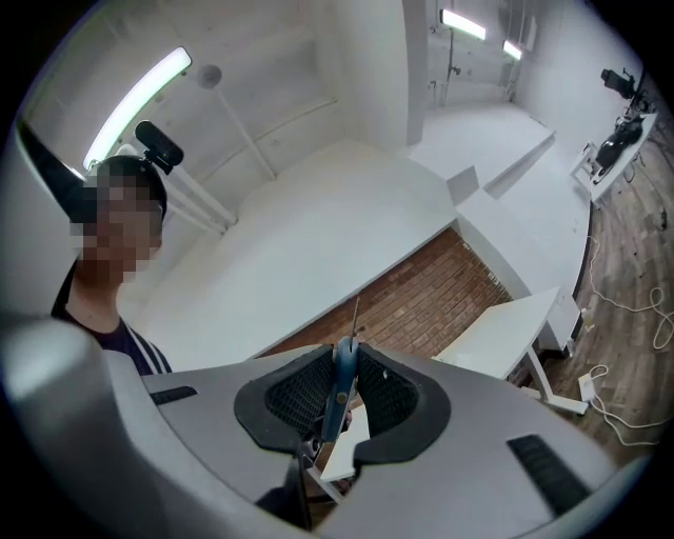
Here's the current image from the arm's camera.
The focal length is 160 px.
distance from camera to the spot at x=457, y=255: 1035 millimeters
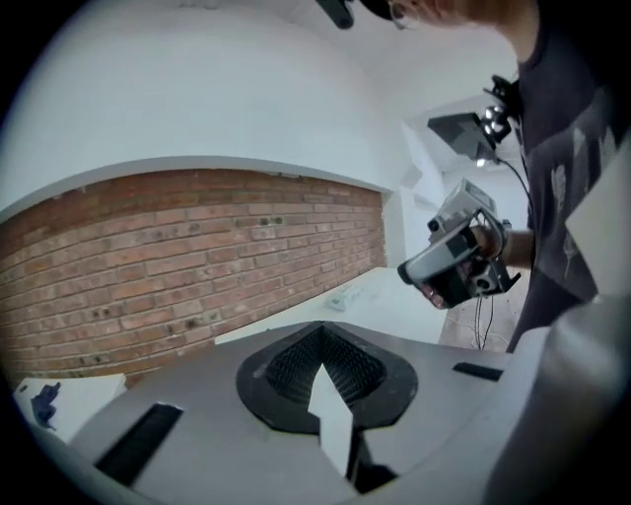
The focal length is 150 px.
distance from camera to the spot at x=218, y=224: 502 millimeters
